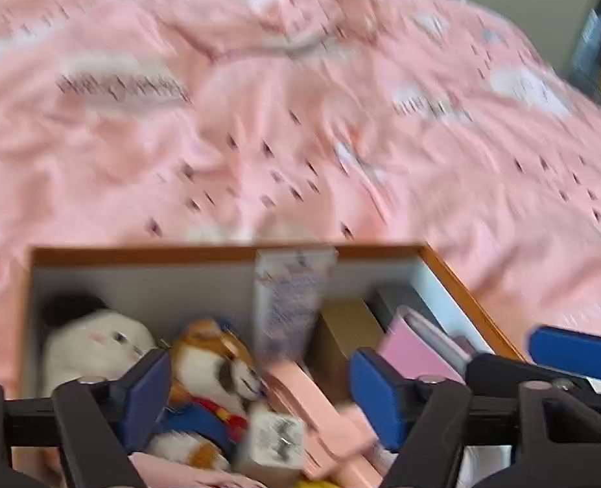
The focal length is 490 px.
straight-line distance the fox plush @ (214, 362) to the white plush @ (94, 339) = 7.6 centimeters
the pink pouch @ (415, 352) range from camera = 30.3 centimeters
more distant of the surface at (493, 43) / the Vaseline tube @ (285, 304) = the surface at (493, 43)
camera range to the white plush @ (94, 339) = 26.6 centimeters
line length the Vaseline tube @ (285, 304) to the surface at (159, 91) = 37.1 centimeters
